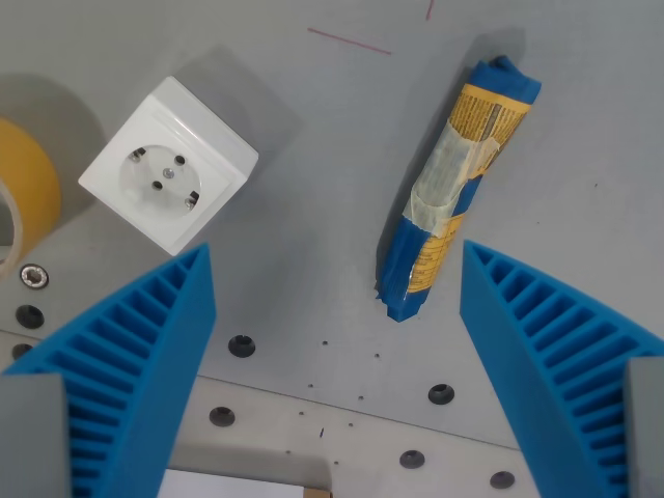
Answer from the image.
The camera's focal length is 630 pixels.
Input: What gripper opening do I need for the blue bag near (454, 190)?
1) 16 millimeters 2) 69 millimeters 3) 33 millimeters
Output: 3
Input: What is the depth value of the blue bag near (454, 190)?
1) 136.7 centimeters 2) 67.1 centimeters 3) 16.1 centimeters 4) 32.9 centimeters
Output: 4
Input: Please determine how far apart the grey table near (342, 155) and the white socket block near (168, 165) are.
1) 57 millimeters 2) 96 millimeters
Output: 2
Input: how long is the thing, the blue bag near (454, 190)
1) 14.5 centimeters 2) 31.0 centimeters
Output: 1
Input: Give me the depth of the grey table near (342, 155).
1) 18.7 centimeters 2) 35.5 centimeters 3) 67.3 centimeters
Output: 2
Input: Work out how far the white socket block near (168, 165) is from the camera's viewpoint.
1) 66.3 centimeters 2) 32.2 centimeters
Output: 2
